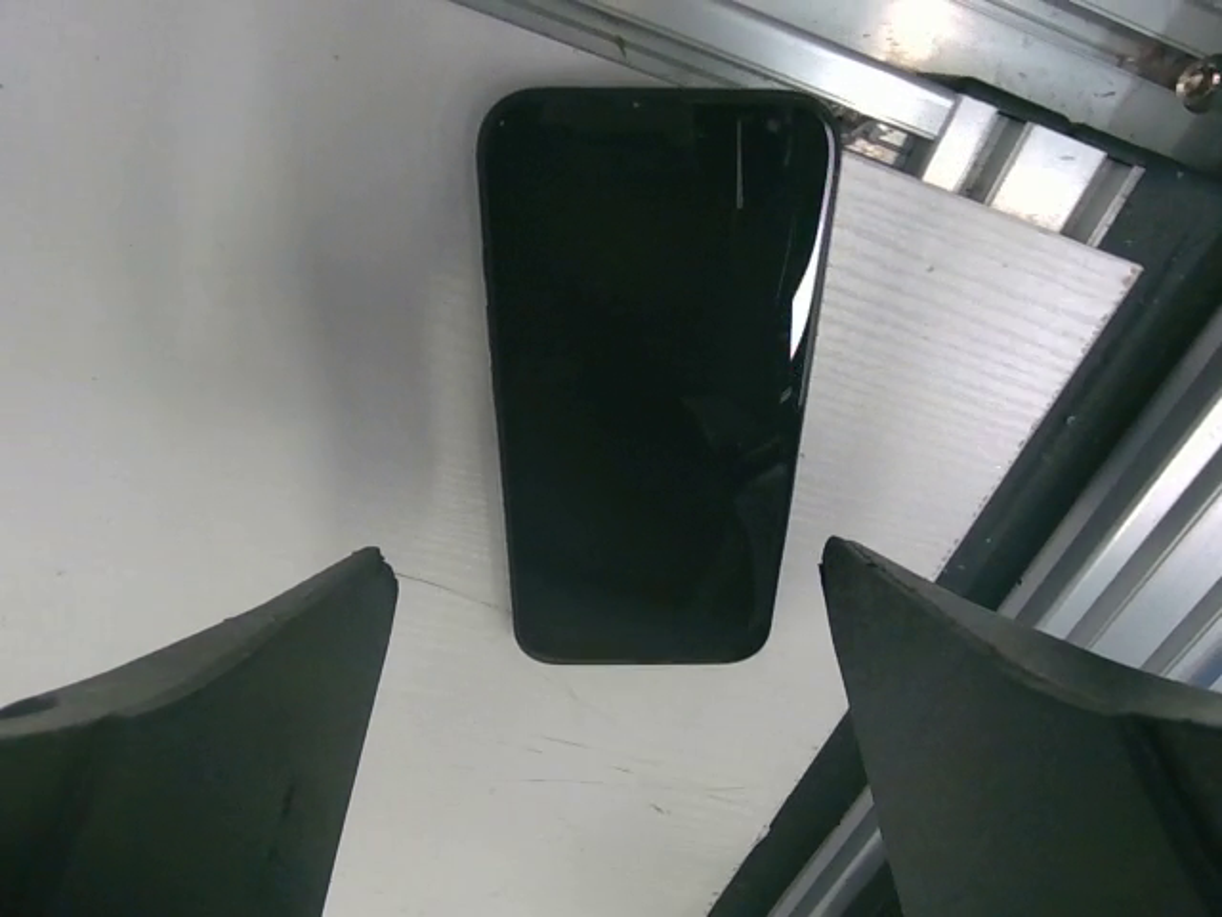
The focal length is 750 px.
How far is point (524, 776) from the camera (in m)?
0.238
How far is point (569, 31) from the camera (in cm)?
14.2
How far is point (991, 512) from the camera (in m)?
0.206
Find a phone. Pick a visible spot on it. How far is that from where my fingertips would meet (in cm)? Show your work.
Where the fingertips would meet: at (606, 557), depth ≈ 14.9 cm
Phone: at (655, 218), depth ≈ 14.9 cm
Ahead = object depth - fingertip depth = 14.9 - 14.9 = 0.0 cm
Right of the fingertips ≈ 1.0 cm
Down from the fingertips ≈ -6.8 cm
Total distance = sqrt(ahead^2 + right^2 + down^2) = sqrt(0.0^2 + 1.0^2 + (-6.8)^2) = 6.9 cm
